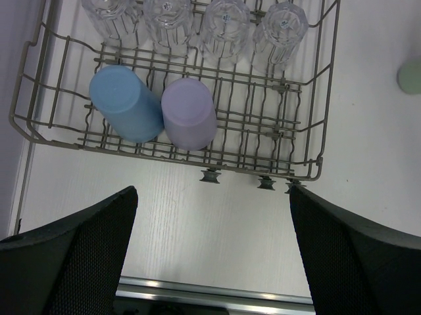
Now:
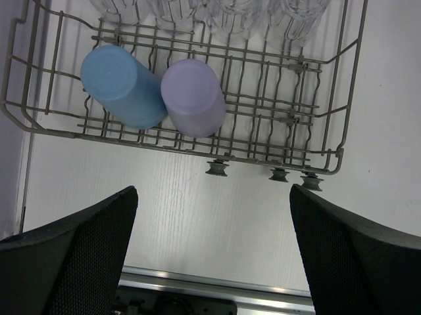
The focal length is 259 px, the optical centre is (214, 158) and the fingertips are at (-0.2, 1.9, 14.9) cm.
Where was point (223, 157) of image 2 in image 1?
[216, 166]
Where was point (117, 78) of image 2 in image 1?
[122, 93]
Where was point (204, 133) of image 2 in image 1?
[198, 146]
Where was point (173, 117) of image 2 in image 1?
[170, 130]
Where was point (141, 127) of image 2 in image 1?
[138, 141]
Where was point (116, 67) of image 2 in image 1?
[122, 84]
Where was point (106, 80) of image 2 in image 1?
[112, 95]
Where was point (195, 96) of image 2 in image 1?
[192, 110]
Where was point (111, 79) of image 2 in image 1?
[117, 95]
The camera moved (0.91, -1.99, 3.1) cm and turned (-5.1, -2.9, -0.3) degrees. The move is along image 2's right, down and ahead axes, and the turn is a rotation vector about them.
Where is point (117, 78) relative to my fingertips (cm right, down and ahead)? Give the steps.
In image 1: (122, 93)
Lens distortion: small
With the camera's turn undone = (122, 93) rotated by (5.1, 2.9, 0.3) degrees = (135, 69)
Disparity in x = 135 - 117 = 18 px
Pixels from centre = 135 - 214 = -79 px
Depth = (focal length * move right - pixels from centre * move ahead) / disparity = (259 * 0.91 - (-79) * 3.1) / 18 = (235.69 - (-244.9)) / 18 = 480.59 / 18 = 26.7 cm
Right of the camera ~ -10.1 cm
Down from the camera ~ -8.4 cm
From the fingertips = (right, down, depth) - fingertips = (-10.1, -8.4, 26.7) - (-0.2, 1.9, 14.9) = (-9.9, -10.3, 11.8) cm
Between the fingers? no
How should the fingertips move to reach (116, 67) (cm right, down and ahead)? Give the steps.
In image 1: (122, 84)
Lens distortion: small
With the camera's turn undone = (122, 84) rotated by (5.1, 2.9, 0.3) degrees = (134, 59)
Disparity in x = 134 - 116 = 18 px
Pixels from centre = 134 - 214 = -80 px
Depth = (focal length * move right - pixels from centre * move ahead) / disparity = (259 * 0.91 - (-80) * 3.1) / 18 = (235.69 - (-248)) / 18 = 483.69 / 18 = 26.9 cm
Right of the camera ~ -10.2 cm
Down from the camera ~ -9.6 cm
From the fingertips = (right, down, depth) - fingertips = (-10.2, -9.6, 26.9) - (-0.2, 1.9, 14.9) = (-10.0, -11.5, 12.0) cm
Between the fingers? no
